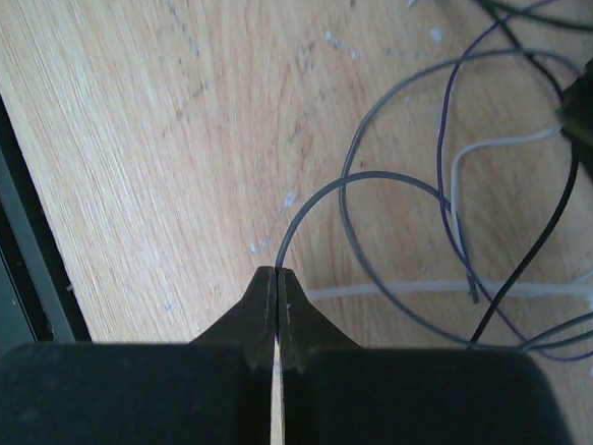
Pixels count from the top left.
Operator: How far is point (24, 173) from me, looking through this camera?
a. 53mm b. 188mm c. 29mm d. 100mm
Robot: b
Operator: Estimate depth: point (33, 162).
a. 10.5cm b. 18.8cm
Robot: b
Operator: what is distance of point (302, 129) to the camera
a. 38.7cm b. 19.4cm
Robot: b
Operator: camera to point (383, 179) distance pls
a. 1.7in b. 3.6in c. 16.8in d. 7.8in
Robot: d
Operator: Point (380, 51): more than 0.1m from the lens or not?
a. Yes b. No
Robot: a
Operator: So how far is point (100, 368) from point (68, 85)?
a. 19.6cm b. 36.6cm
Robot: a
